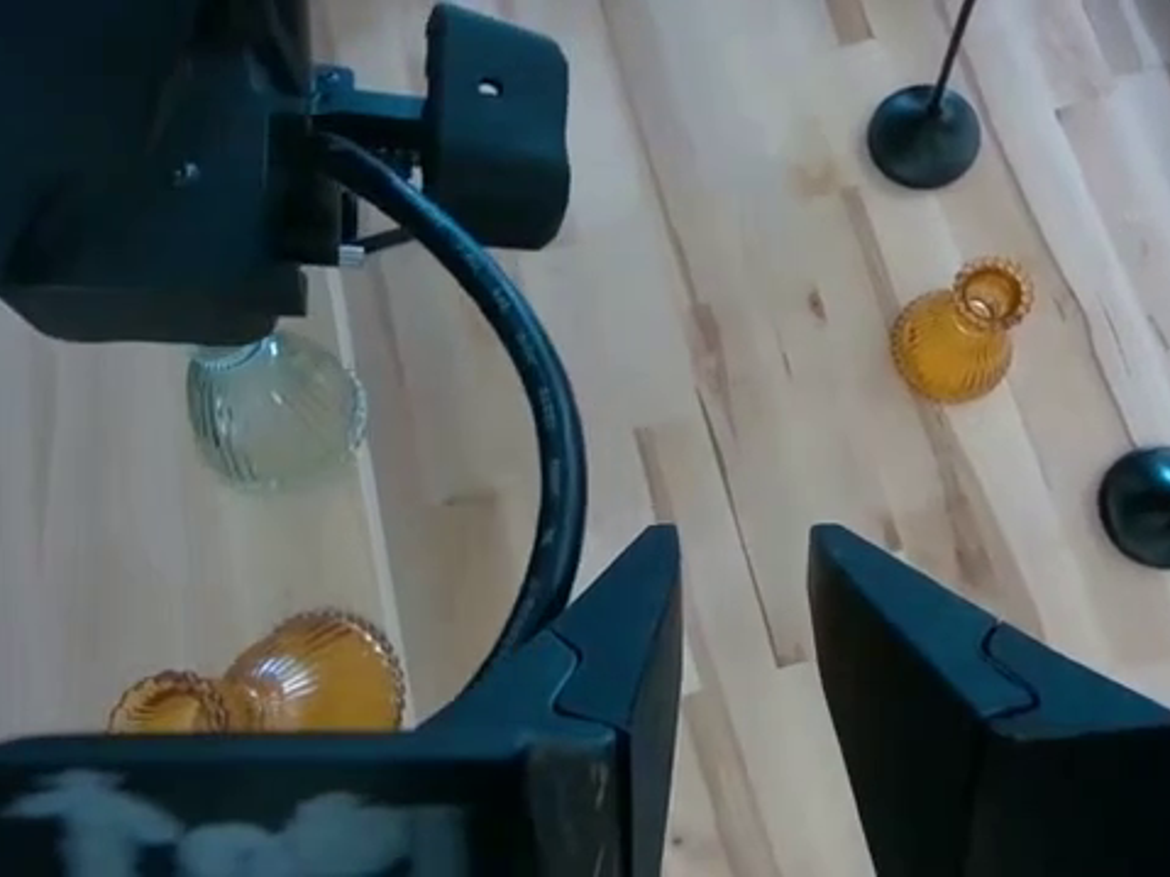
> I'm about to grab the amber ribbed holder seen at <951, 350>. How wide is it? Tell me briefly.
roughly 6cm
> Depth of the amber ribbed holder seen at <951, 350> from the viewer? Tell me briefly.
44cm from the camera.
